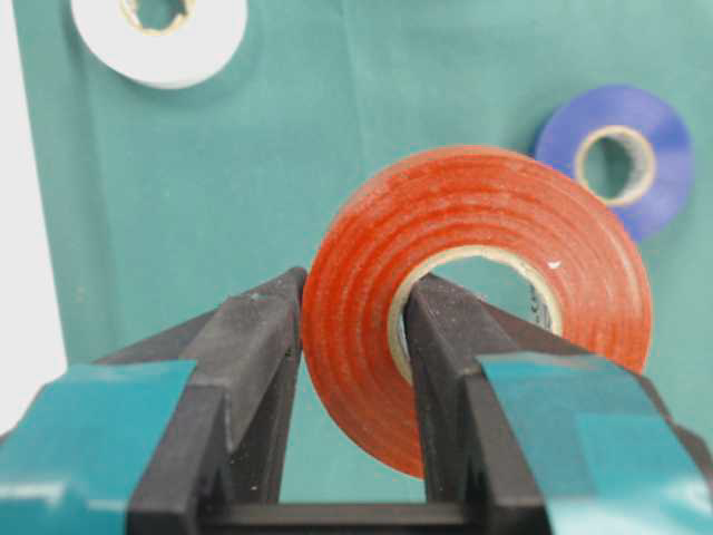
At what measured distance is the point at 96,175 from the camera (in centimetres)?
35.1

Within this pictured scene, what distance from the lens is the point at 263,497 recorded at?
12.0cm

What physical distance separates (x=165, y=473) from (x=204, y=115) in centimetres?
30.1

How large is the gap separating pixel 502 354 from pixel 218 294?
0.899ft

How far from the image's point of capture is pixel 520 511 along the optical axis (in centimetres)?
6.5

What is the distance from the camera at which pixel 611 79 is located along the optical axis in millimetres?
353

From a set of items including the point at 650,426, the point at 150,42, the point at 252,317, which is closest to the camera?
the point at 650,426

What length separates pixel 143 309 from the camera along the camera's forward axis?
1.165ft

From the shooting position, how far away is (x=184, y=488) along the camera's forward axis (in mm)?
67

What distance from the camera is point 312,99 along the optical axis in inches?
13.82

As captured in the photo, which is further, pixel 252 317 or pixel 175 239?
pixel 175 239

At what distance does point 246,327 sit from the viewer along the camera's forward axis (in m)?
0.11

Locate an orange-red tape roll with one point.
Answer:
(480, 289)

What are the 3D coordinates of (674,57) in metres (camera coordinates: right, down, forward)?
(0.164, -0.102, 0.352)

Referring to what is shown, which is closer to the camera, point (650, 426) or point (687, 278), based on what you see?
point (650, 426)

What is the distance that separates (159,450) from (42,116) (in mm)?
319

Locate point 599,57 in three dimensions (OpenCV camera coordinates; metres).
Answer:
(0.126, -0.102, 0.352)

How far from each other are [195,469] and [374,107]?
0.30 metres
